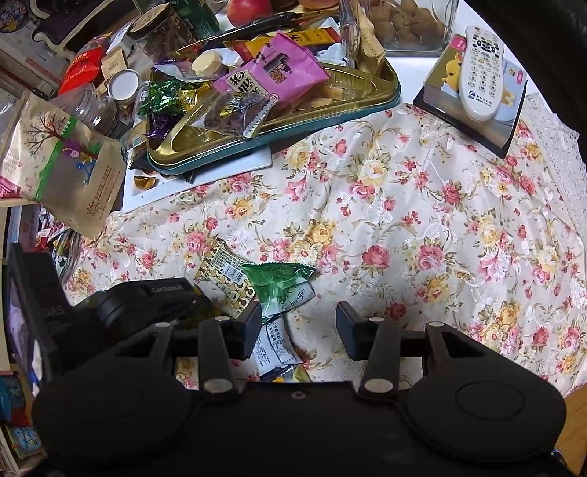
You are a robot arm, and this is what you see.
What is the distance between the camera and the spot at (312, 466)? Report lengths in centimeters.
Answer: It's about 3.5 centimeters away.
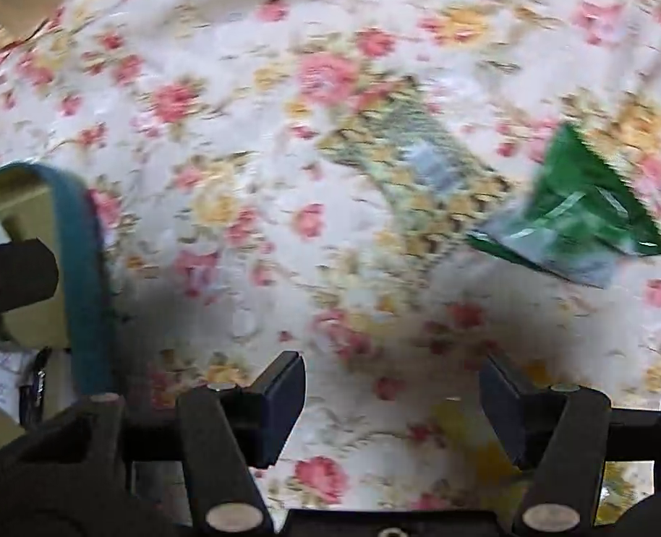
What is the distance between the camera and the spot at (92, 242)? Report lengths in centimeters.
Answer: It's about 24.9 centimeters away.
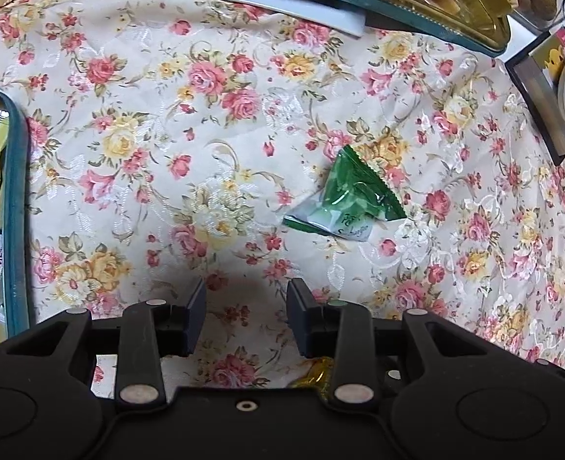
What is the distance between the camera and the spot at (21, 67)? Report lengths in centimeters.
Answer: It's about 20.0 centimeters away.
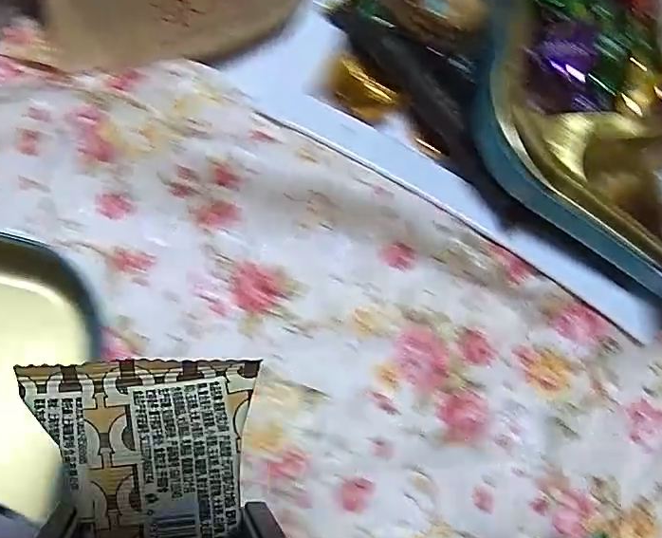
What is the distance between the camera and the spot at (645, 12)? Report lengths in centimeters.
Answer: It's about 32.0 centimeters away.
